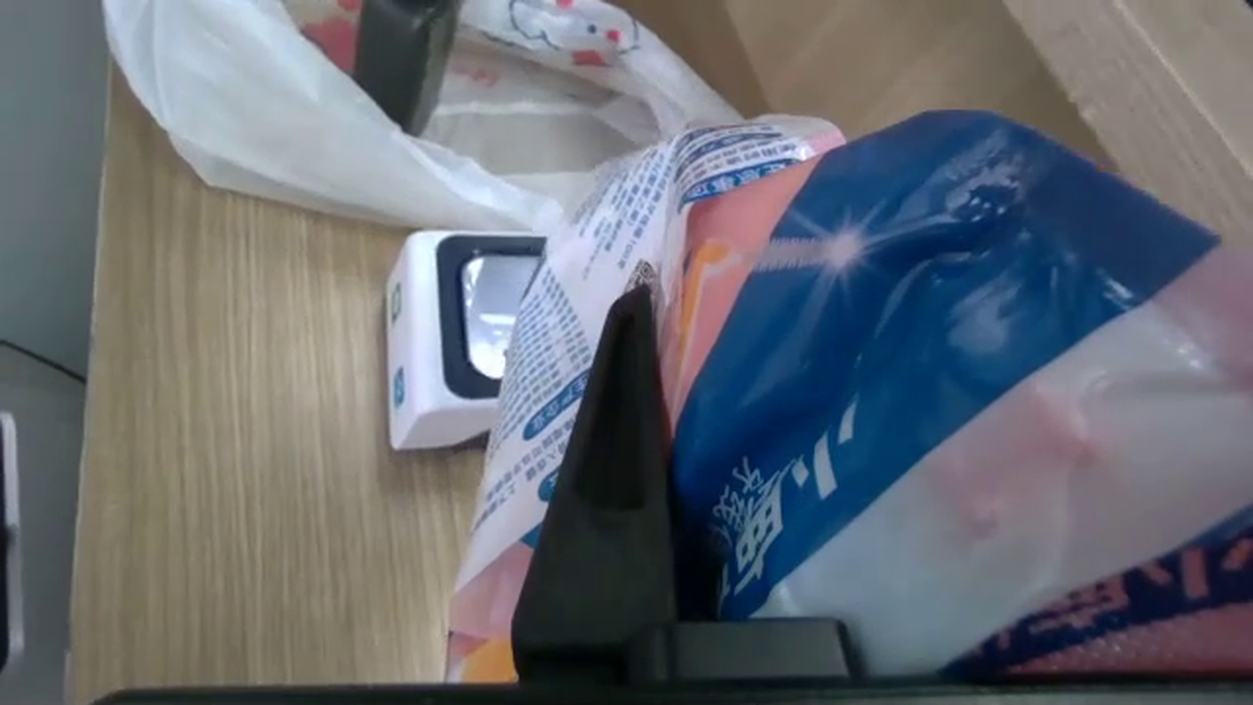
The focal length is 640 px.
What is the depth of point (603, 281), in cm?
13.2
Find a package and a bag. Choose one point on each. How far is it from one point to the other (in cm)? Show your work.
Package: pixel (954, 335), depth ≈ 5.3 cm
Bag: pixel (568, 91), depth ≈ 45.7 cm
Offset in the image plane ≈ 19.3 cm
Depth offset = 45.7 - 5.3 = 40.4 cm
Distance = √(offset in the image plane² + depth offset²) = √(19.3² + 40.4²) = 44.8 cm
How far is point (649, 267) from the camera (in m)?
0.116
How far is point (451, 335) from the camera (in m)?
0.278
